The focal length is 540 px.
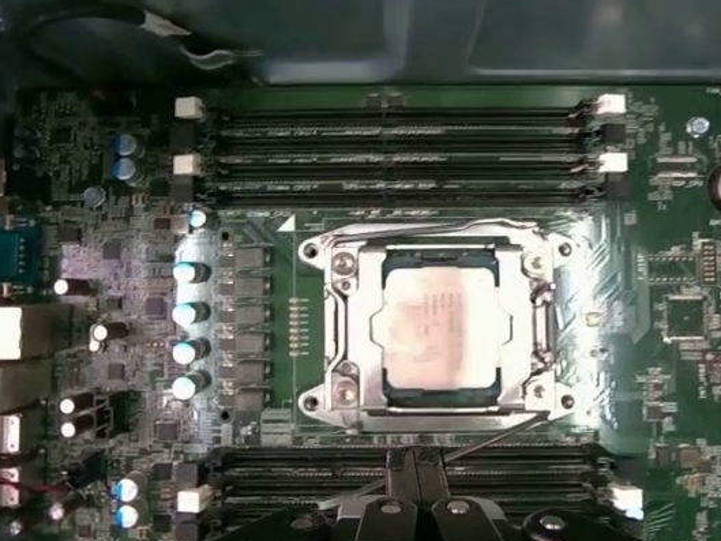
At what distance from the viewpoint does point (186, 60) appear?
0.618 ft

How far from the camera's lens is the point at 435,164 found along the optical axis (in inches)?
7.87

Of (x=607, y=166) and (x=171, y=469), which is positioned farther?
(x=171, y=469)

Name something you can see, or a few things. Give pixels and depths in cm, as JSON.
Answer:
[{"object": "cpu", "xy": [440, 326], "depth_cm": 19.4}]

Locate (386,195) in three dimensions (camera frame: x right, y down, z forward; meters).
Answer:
(0.010, -0.028, 0.200)

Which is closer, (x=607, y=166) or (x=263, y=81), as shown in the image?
(x=607, y=166)

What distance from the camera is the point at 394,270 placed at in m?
0.196

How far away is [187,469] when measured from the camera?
18.6 cm

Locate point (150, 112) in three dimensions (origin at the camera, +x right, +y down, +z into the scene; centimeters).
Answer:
(-8.1, -6.1, 20.9)

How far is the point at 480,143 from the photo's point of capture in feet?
0.654

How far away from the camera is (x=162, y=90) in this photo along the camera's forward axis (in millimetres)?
209

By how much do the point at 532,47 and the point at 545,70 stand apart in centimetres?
2.1

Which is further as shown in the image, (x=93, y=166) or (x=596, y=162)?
(x=93, y=166)

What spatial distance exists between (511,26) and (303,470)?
0.168 metres

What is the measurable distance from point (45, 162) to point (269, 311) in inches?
4.07

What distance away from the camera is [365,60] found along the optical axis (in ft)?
0.624

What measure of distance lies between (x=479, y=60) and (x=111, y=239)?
15.1cm

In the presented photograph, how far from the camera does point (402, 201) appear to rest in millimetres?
201
